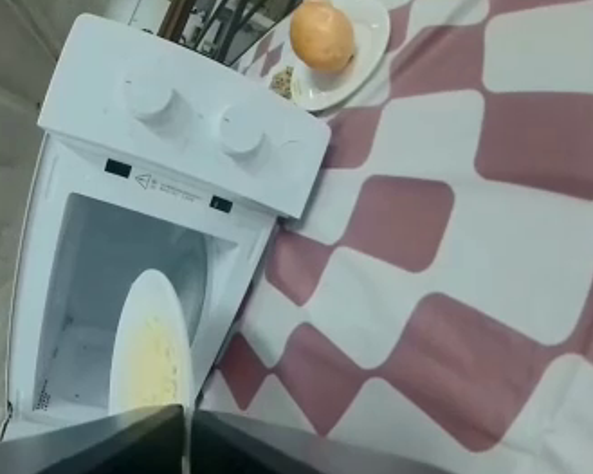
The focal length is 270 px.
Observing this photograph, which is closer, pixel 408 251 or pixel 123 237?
pixel 408 251

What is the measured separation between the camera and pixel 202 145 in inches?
8.21

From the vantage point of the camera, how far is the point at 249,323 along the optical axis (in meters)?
0.289

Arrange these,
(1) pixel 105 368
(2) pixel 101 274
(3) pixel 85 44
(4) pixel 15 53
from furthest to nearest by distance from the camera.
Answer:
1. (4) pixel 15 53
2. (2) pixel 101 274
3. (1) pixel 105 368
4. (3) pixel 85 44

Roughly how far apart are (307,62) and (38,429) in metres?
0.521

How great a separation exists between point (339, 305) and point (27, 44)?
180.40 inches

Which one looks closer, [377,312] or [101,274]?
[377,312]

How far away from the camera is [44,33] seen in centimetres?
227.2

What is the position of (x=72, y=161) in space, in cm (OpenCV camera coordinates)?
(-17.8, -7.1, 17.3)

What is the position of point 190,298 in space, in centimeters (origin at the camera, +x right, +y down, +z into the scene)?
(-13.0, 7.7, 31.9)

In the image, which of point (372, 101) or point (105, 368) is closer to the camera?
point (372, 101)

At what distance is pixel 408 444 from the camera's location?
0.144m

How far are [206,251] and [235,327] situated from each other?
0.097 meters

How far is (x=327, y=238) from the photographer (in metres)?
0.254

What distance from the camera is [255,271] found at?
0.314m

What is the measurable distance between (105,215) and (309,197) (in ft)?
1.152

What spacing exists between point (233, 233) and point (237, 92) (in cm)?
13.7

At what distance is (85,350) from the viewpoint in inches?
13.62

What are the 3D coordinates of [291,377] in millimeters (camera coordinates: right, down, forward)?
(1, 120, 224)

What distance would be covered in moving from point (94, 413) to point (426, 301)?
377 mm

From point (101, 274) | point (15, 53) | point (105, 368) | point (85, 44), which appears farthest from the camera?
point (15, 53)

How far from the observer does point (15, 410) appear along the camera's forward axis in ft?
0.525

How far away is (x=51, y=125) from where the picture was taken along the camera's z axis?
13.8cm
